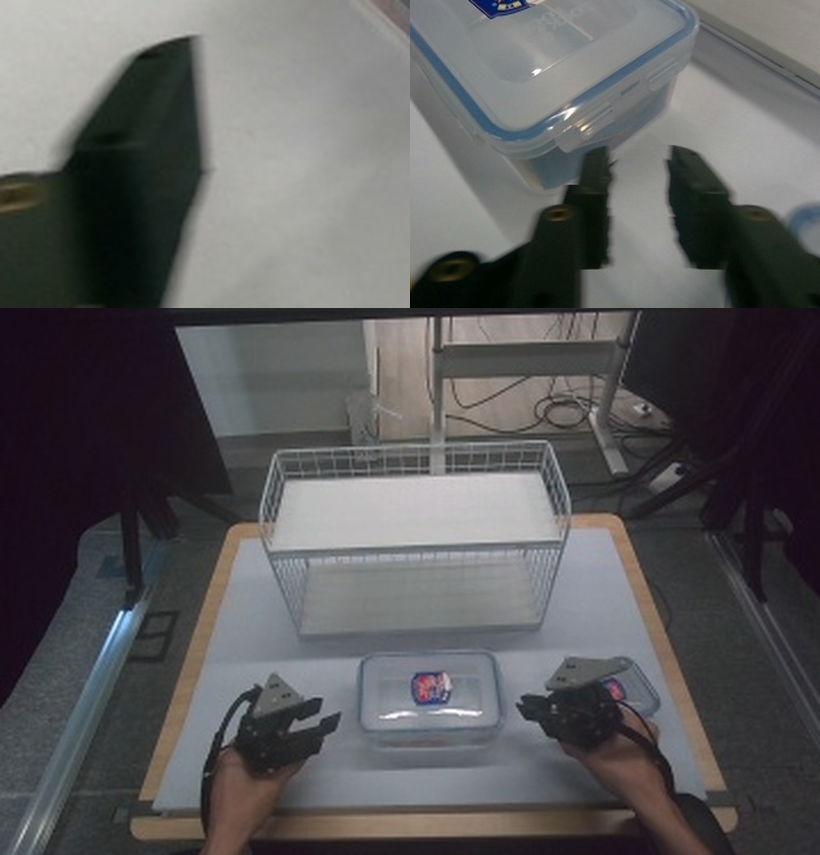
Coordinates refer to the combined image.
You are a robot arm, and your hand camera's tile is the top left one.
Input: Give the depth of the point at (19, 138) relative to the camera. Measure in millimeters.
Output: Approximately 175 mm
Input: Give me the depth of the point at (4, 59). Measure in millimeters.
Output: Approximately 186 mm
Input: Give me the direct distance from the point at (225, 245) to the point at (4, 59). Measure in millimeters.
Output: Approximately 83 mm
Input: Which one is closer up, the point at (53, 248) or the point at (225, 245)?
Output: The point at (53, 248)
